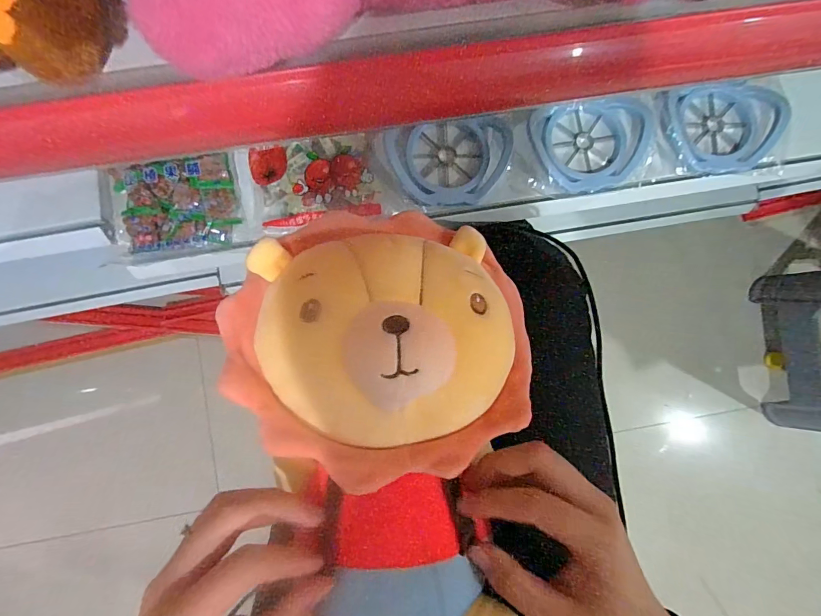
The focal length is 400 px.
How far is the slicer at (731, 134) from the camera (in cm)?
56.0
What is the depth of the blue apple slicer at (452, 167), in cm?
54.6
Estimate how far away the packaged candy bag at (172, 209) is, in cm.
51.7
